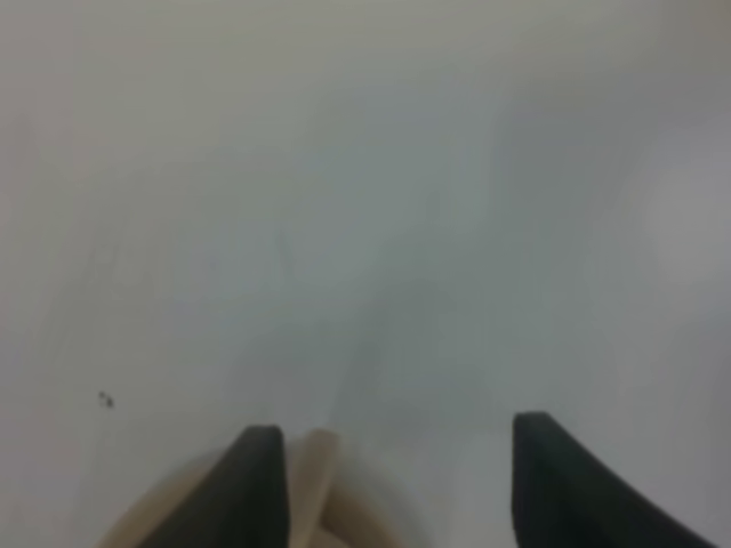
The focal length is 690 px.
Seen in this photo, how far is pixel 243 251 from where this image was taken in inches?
9.10

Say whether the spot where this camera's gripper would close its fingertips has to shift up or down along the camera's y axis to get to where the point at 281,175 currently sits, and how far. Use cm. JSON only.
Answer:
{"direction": "up", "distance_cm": 6.6}

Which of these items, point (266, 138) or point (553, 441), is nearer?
point (553, 441)

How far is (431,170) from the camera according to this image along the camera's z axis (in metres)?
0.236

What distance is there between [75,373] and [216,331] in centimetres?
4.6

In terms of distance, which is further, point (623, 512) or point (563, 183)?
point (563, 183)

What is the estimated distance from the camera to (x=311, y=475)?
221mm

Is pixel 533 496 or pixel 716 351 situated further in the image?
pixel 716 351

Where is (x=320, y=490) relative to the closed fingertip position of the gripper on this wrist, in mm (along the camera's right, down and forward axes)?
(-18, 37, 100)

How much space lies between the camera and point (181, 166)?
0.770ft

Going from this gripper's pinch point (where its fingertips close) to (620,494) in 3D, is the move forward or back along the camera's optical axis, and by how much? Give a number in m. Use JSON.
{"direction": "back", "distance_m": 0.033}

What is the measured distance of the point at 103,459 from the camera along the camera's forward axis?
0.221m

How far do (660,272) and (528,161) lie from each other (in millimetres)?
58

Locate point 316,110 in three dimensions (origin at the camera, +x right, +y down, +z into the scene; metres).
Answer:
(-0.016, -0.058, 0.238)

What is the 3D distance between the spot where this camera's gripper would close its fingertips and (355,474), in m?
0.107

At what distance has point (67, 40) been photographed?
0.243 metres

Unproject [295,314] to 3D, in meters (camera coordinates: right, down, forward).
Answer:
(-0.023, 0.012, 0.229)

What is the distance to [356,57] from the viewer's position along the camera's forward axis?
241mm

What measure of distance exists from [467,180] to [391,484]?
0.104 metres

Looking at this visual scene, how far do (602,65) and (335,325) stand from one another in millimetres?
129

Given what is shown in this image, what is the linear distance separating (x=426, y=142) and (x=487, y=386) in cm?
8.5

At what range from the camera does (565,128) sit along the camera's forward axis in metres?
0.238

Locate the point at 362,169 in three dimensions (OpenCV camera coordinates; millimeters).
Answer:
(0, -37, 235)

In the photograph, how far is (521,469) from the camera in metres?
0.113

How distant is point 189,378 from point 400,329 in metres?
0.071
